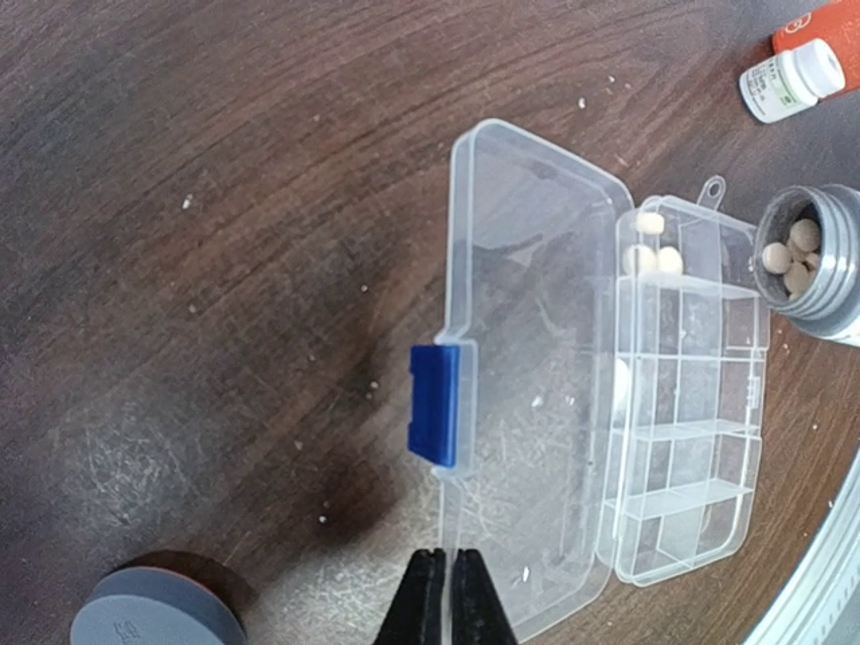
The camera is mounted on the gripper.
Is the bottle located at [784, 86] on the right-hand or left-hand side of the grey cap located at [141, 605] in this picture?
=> right
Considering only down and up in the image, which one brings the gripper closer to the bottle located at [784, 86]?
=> up
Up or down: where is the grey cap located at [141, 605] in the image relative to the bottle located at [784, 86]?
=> down
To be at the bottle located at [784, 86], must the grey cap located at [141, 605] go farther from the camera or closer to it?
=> farther
